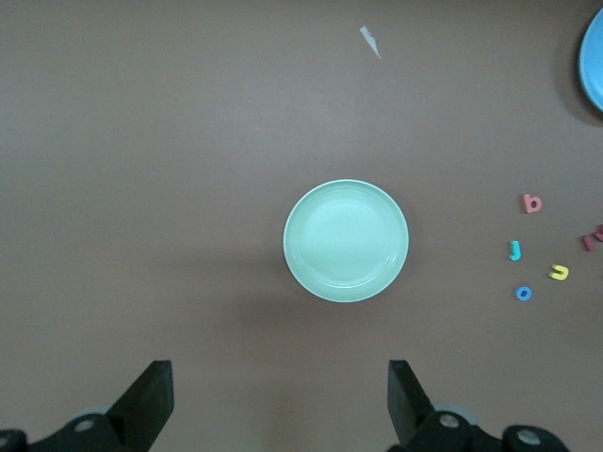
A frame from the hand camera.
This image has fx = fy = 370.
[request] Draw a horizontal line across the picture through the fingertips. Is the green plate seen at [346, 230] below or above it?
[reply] above
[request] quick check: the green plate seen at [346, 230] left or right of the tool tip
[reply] right
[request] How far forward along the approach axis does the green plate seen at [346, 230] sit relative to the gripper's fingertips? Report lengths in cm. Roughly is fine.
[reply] 43 cm
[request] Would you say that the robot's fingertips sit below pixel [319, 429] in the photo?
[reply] no
